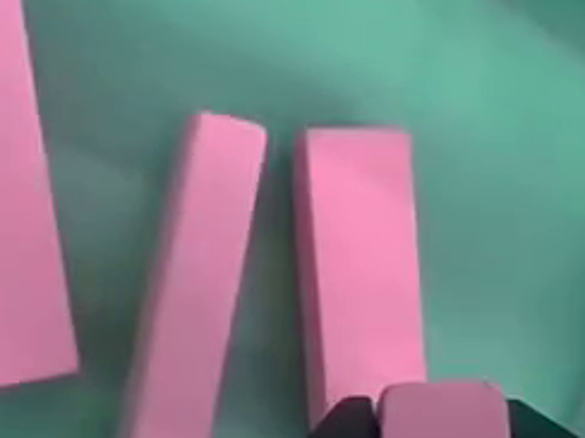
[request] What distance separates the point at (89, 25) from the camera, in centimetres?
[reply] 17.7 centimetres
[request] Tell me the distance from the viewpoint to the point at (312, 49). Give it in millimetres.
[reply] 191 millimetres
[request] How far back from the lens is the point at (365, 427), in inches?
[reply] 3.7 inches
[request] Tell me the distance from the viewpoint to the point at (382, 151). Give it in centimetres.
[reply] 17.8 centimetres
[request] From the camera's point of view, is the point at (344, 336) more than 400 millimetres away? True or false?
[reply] False
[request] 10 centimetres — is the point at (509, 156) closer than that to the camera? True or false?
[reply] False
